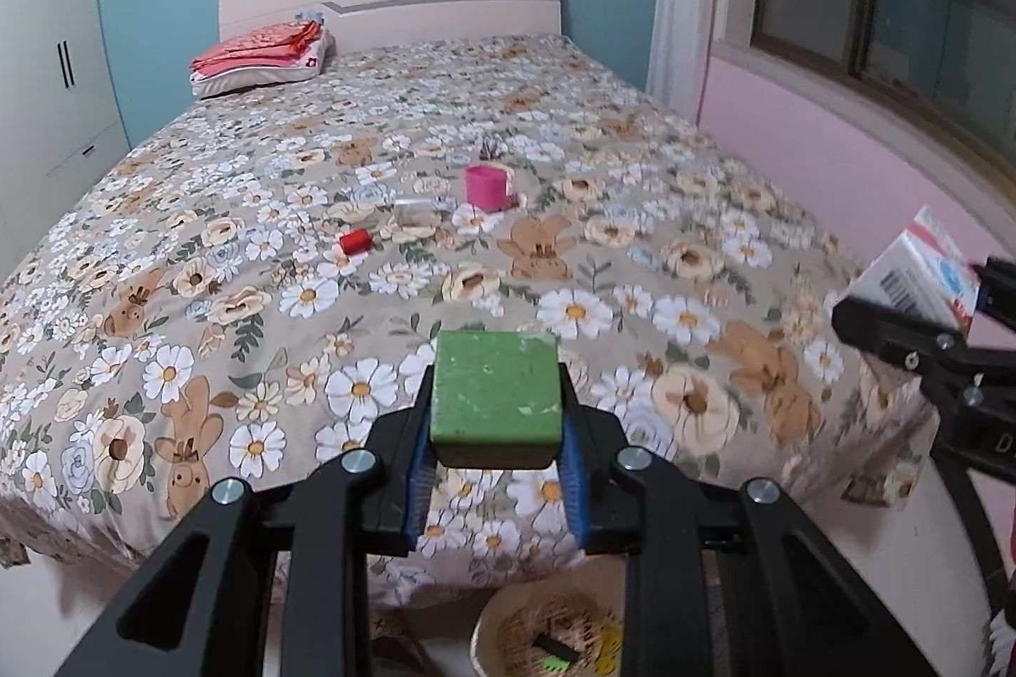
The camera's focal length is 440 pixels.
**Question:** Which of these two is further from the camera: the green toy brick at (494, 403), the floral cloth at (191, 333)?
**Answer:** the floral cloth

